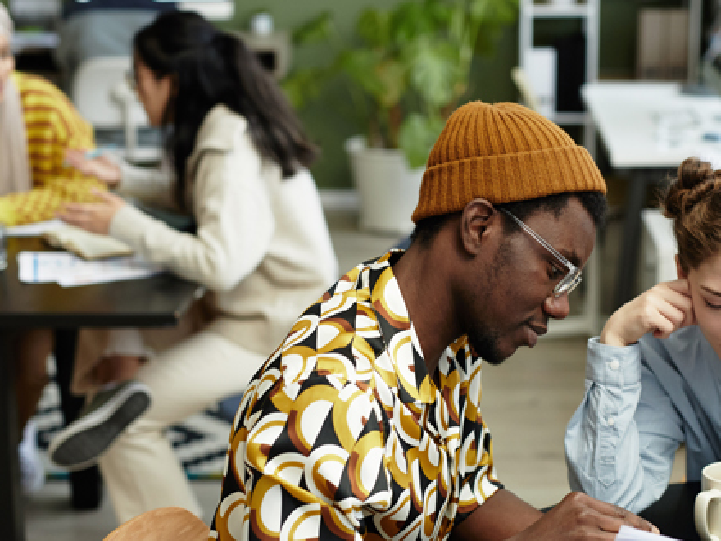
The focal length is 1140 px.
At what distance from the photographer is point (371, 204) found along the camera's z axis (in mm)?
5176

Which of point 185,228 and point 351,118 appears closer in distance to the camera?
point 185,228

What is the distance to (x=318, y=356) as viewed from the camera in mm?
1099

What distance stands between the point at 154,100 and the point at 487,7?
2918 mm

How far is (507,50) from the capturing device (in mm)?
5547

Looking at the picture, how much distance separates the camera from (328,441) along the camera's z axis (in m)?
1.04

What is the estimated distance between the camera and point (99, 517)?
2.86 meters

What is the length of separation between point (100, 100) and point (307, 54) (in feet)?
4.51

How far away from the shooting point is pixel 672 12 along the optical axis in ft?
16.9

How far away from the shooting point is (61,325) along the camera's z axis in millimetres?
2099

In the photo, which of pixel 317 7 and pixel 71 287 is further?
pixel 317 7

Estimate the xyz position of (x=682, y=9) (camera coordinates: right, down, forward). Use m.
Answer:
(1.52, -1.23, 5.31)

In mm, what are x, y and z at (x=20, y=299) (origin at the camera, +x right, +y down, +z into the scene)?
(-638, 54, 2187)

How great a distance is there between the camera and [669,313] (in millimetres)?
1397

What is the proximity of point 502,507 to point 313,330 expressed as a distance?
411 millimetres

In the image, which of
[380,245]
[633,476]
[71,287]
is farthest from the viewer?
[380,245]

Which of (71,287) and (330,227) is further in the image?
(330,227)

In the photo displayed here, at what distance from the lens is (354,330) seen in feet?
3.75

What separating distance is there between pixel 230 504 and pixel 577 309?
3365 mm

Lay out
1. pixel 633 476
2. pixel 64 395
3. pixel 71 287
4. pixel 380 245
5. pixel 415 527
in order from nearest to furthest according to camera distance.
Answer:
pixel 415 527 → pixel 633 476 → pixel 71 287 → pixel 64 395 → pixel 380 245

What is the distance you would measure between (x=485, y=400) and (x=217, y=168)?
1.40m

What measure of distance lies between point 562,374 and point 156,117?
1.72 m

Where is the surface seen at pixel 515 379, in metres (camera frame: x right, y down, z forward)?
(0.49, 0.35, 3.63)
